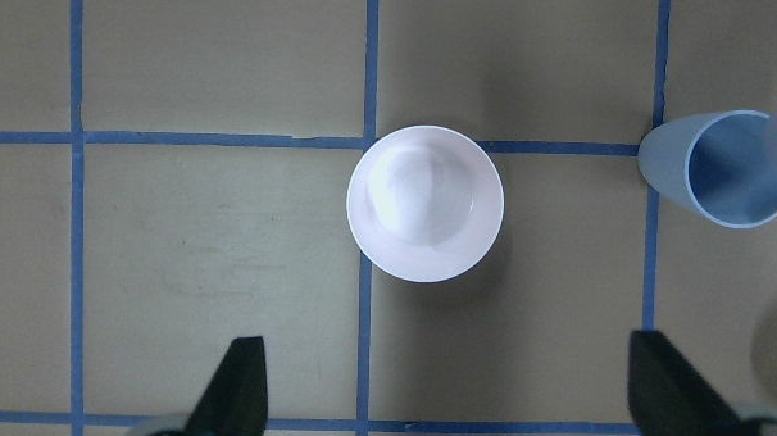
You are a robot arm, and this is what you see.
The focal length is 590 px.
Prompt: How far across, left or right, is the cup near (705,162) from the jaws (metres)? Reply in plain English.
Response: The left-right offset of the cup near (705,162) with respect to the end effector is 0.236 m right.

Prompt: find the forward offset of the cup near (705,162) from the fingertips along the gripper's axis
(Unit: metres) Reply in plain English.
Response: Projected onto the approach axis, the distance from the fingertips to the cup near (705,162) comes to 0.327 m.

